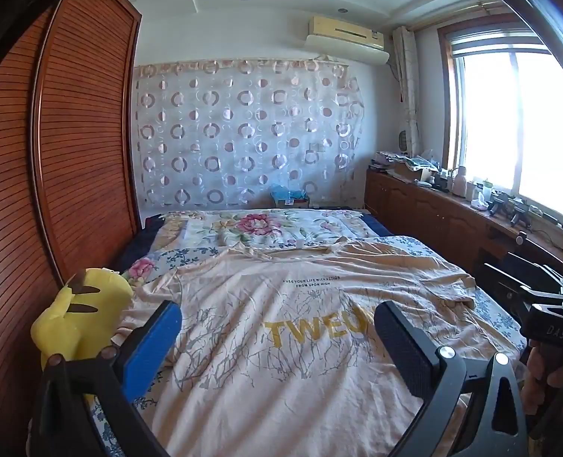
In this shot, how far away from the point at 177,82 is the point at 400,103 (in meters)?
2.274

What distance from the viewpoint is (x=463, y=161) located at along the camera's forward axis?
1.481 metres

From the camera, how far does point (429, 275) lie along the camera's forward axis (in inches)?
15.51

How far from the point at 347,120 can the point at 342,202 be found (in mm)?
847

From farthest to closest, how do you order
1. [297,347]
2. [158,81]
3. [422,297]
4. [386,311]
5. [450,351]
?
[158,81]
[422,297]
[297,347]
[386,311]
[450,351]

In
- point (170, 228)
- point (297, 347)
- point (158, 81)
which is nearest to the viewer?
point (297, 347)

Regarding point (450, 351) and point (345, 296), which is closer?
point (450, 351)

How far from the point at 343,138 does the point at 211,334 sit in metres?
2.194

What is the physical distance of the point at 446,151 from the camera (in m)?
1.560

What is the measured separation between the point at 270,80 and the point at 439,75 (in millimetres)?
1599

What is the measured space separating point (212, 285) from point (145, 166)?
2.008m

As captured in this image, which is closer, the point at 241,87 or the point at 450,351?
the point at 450,351

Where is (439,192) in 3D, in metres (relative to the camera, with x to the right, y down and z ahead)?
(1.192, -0.281, 1.420)

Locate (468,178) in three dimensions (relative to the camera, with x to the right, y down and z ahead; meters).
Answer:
(1.445, -0.401, 1.312)

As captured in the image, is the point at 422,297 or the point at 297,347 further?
the point at 422,297

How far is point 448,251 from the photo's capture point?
4.124ft

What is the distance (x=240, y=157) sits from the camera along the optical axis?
2013 millimetres

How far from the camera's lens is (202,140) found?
188.4 cm

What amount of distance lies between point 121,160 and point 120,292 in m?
0.847

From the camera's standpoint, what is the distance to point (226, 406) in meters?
0.172

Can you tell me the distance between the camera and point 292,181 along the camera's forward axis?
218.5 centimetres

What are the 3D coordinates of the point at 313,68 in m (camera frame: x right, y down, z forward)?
(0.309, -1.524, 1.785)

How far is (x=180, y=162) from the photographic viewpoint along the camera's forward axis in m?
1.917
